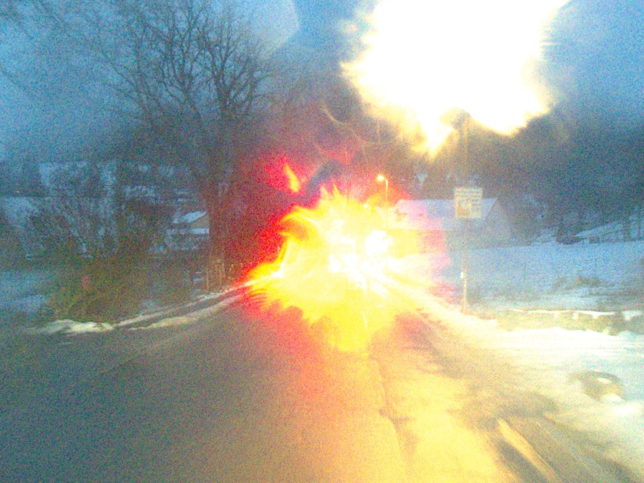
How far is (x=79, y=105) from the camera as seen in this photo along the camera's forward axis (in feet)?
154

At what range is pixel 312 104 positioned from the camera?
47064 mm

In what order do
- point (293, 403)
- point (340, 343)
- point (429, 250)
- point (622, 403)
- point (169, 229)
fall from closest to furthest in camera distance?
point (622, 403), point (293, 403), point (340, 343), point (169, 229), point (429, 250)

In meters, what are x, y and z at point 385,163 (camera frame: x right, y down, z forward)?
(5.45, -6.32, 71.95)

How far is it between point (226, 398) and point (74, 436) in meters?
2.23

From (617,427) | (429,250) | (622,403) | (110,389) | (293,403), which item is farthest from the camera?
(429,250)

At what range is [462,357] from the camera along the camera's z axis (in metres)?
12.2

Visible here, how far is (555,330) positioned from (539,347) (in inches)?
74.0

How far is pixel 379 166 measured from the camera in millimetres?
72163

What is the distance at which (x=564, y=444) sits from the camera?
6668 millimetres

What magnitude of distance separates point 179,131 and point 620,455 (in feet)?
132

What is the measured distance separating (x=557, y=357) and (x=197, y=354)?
17.9 ft

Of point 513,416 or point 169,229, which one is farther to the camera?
point 169,229

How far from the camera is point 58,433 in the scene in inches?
296

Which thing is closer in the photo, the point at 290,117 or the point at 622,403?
the point at 622,403

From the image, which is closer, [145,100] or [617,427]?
[617,427]

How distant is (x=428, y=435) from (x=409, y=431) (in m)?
0.23

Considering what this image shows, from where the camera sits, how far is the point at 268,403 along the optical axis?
8.49 metres

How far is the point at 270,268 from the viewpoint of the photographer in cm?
7301

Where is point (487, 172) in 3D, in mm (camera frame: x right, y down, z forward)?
(4051, -1618, 20537)

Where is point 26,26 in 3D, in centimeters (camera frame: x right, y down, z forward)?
(-353, -245, 1042)

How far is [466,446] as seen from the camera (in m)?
6.87

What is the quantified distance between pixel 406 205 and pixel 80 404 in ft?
210
